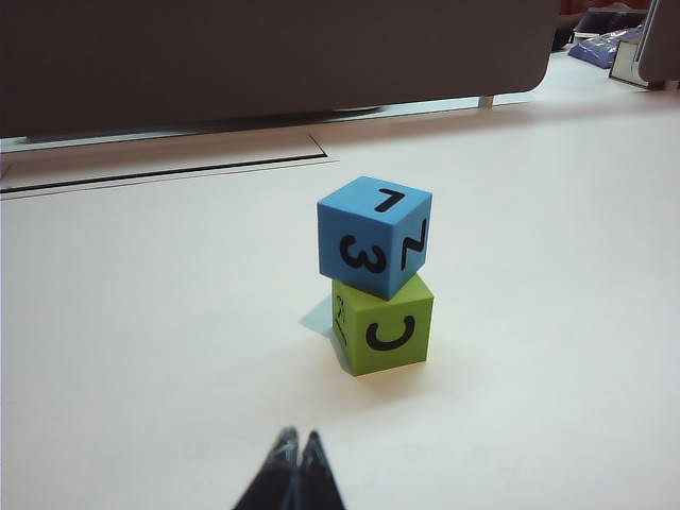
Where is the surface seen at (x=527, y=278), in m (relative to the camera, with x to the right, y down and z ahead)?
(0.143, 0.018, 0.388)

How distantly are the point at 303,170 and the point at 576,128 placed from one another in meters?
0.422

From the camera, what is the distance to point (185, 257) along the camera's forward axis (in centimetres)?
41.5

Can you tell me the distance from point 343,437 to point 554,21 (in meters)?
0.739

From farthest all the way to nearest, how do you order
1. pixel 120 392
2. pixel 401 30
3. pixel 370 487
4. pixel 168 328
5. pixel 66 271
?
pixel 401 30 → pixel 66 271 → pixel 168 328 → pixel 120 392 → pixel 370 487

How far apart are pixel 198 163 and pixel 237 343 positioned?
34.3 cm

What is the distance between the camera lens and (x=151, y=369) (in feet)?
1.003

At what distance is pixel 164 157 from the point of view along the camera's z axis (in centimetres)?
61.3

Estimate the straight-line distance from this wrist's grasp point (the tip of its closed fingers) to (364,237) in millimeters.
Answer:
180

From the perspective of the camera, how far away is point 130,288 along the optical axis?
1.242 feet

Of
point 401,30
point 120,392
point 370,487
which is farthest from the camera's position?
point 401,30

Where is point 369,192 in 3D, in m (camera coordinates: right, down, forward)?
(0.012, -0.038, 0.287)

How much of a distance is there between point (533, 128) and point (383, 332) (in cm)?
55.6

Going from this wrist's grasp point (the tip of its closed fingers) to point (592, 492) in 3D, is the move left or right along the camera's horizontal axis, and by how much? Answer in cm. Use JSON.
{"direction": "right", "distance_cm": 12.8}

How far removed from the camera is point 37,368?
0.307 metres

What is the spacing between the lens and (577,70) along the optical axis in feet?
3.449

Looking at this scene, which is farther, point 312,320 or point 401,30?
point 401,30

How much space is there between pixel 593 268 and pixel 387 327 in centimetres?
21.7

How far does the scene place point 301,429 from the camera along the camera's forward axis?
0.875 feet

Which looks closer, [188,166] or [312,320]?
[312,320]

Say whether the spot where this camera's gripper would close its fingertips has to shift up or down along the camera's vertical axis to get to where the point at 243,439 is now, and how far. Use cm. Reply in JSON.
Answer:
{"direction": "down", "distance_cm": 6.1}

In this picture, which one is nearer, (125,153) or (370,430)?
(370,430)

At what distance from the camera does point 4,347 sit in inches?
12.69

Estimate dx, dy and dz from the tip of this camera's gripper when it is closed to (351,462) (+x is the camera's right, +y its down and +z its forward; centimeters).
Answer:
(1.0, 6.9, 15.5)

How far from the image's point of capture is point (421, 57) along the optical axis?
712mm

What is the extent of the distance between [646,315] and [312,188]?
13.24 inches

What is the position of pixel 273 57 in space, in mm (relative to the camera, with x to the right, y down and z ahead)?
(-101, -266, 648)
